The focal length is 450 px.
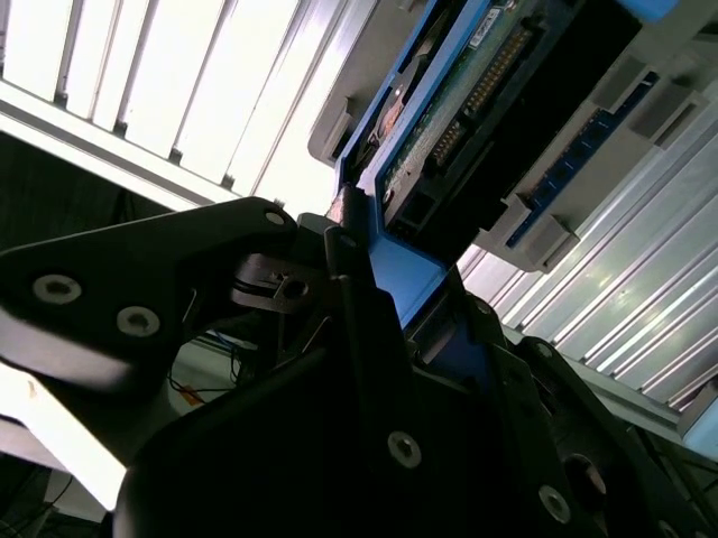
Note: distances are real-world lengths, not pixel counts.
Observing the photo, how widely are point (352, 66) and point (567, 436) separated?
24.8 cm

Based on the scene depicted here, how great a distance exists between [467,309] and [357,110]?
20.8cm

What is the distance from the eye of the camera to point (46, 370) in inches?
2.56

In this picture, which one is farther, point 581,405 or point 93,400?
point 581,405

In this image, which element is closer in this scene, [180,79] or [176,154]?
[180,79]

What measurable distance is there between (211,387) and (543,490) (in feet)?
4.760

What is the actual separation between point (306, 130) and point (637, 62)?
0.208 meters

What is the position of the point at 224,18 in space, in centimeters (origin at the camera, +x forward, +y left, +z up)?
(26.8, 8.1, 15.1)

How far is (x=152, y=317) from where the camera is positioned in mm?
70

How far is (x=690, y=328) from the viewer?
396 millimetres

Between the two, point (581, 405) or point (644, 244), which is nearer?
point (581, 405)

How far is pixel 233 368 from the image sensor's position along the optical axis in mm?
1319

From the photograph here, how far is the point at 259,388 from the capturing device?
0.073m

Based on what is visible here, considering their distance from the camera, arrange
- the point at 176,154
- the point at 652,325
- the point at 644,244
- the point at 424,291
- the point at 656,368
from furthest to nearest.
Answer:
the point at 656,368 → the point at 652,325 → the point at 644,244 → the point at 176,154 → the point at 424,291

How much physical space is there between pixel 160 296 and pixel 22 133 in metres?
0.319

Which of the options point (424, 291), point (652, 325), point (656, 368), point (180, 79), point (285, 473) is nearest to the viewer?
point (285, 473)

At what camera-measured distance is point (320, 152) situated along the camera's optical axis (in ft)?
0.987

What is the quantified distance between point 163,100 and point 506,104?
0.853 ft

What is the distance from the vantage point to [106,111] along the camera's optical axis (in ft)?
0.979

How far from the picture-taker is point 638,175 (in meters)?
0.319

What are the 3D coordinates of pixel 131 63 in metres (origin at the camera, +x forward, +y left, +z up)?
(0.282, 0.145, 0.131)

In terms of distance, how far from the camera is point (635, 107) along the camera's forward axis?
0.264 metres

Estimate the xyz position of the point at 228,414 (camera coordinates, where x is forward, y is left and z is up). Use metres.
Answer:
(0.066, 0.019, -0.022)
